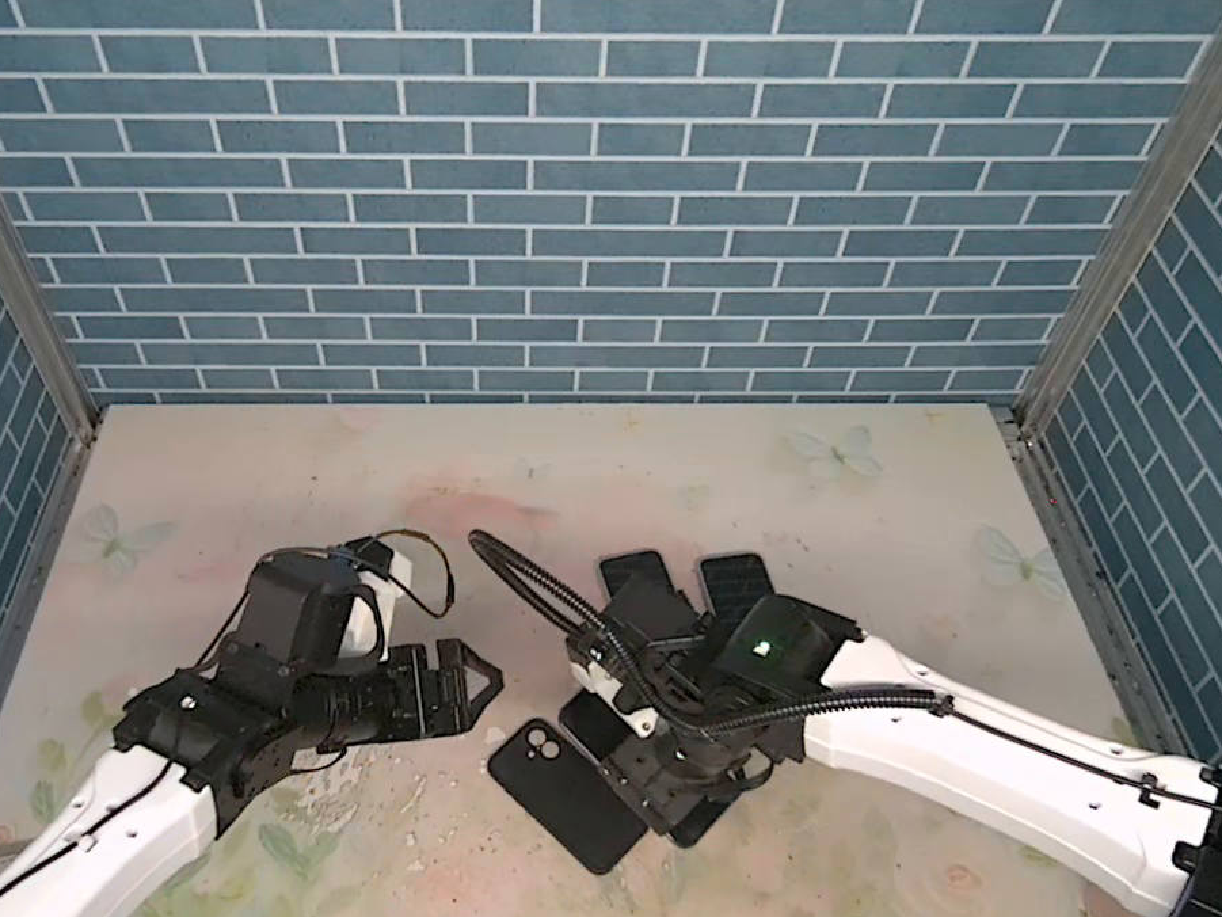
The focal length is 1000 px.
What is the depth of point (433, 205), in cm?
104.7
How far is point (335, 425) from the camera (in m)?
1.233
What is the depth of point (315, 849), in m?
0.892
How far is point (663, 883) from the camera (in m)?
0.873
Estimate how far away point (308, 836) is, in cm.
89.6
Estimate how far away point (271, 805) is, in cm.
91.3
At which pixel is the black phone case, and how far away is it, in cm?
(568, 795), 92.6 cm
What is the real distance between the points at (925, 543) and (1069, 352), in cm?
30.7
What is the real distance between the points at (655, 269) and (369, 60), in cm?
37.6
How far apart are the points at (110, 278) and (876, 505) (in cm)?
91.4
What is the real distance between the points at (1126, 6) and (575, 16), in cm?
49.5
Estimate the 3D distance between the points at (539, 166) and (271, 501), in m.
0.476
